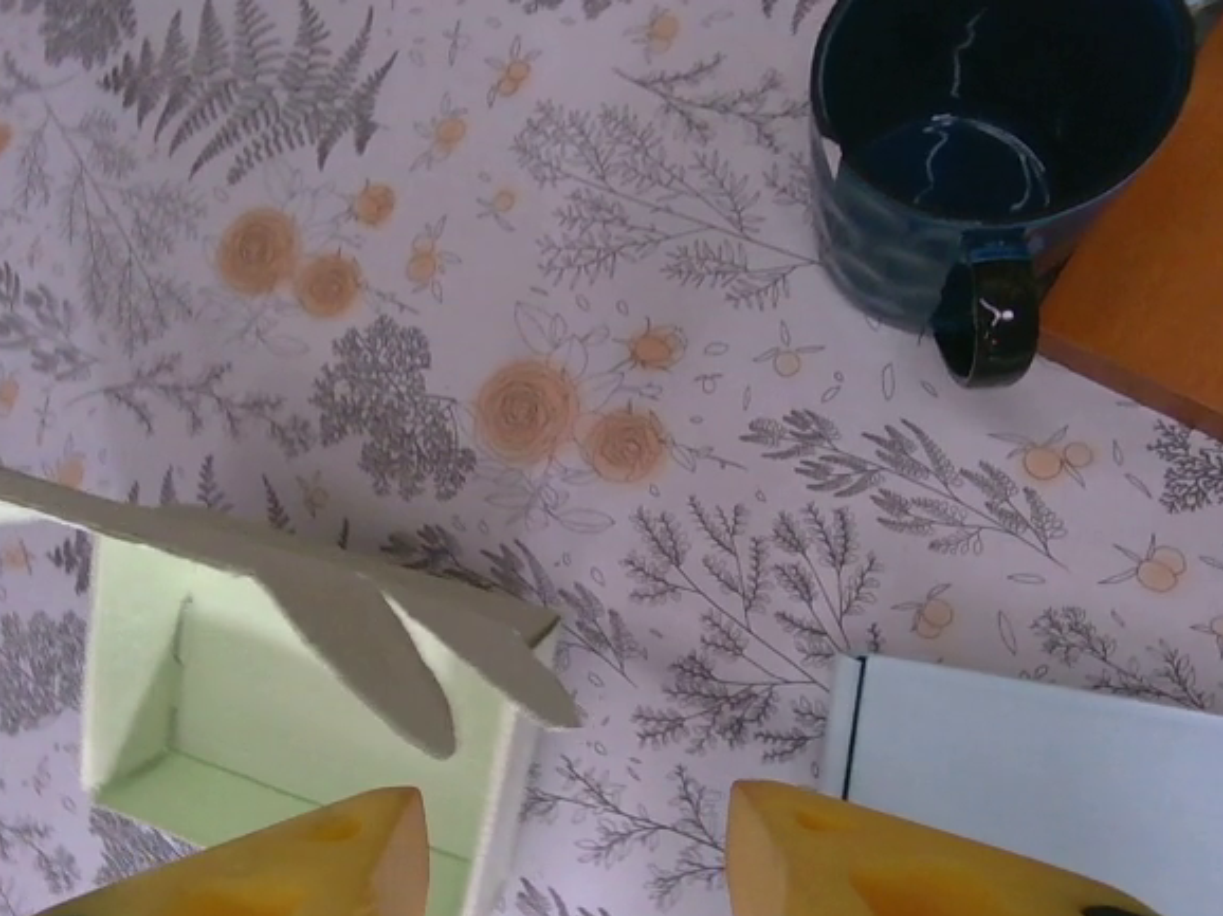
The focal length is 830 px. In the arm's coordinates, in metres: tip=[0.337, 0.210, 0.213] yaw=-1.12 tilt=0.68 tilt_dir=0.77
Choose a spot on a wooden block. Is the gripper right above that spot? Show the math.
Wooden block: at (1141, 307)
Going straight down, the gripper lands at: (711, 721)
Gap right in the picture ≈ 0.141 m
Gap up in the picture ≈ 0.126 m
Picture right, in the arm's axes = (cos(yaw), sin(yaw)) = (cos(-1.12), sin(-1.12)) = (0.436, -0.900)
Picture up, in the arm's axes = (-sin(yaw), cos(yaw)) = (0.900, 0.436)
Move = gap right · picture right + gap up · picture up = 0.141 · (0.436, -0.900) + 0.126 · (0.900, 0.436) = (0.175, -0.072) m
Goal = tip + move = (0.337, 0.210) + (0.175, -0.072) = (0.512, 0.138) m
Length of the move = √(0.175² + (-0.072)²) = 0.189 m
Lined up (within 0.02 m)? 0.189 ≥ 0.02, so no
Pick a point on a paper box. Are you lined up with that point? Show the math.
Paper box: at (276, 675)
Going straight down, the gripper lands at: (711, 721)
Gap right in the picture ≈ -0.159 m
Gap up in the picture ≈ 0.017 m
Picture right, in the arm's axes = (cos(yaw), sin(yaw)) = (cos(-1.12), sin(-1.12)) = (0.436, -0.900)
Picture up, in the arm's axes = (-sin(yaw), cos(yaw)) = (0.900, 0.436)
Move = gap right · picture right + gap up · picture up = -0.159 · (0.436, -0.900) + 0.017 · (0.900, 0.436) = (-0.054, 0.151) m
Goal = tip + move = (0.337, 0.210) + (-0.054, 0.151) = (0.283, 0.361) m
Length of the move = √((-0.054)² + 0.151²) = 0.160 m
Lined up (within 0.02 m)? 0.160 ≥ 0.02, so no
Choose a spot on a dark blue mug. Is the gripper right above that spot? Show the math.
Dark blue mug: at (980, 125)
Going straight down, the gripper lands at: (711, 721)
Gap right in the picture ≈ 0.102 m
Gap up in the picture ≈ 0.196 m
Picture right, in the arm's axes = (cos(yaw), sin(yaw)) = (cos(-1.12), sin(-1.12)) = (0.436, -0.900)
Picture up, in the arm's axes = (-sin(yaw), cos(yaw)) = (0.900, 0.436)
Move = gap right · picture right + gap up · picture up = 0.102 · (0.436, -0.900) + 0.196 · (0.900, 0.436) = (0.221, -0.006) m
Goal = tip + move = (0.337, 0.210) + (0.221, -0.006) = (0.558, 0.204) m
Length of the move = √(0.221² + (-0.006)²) = 0.221 m
Lined up (within 0.02 m)? 0.221 ≥ 0.02, so no
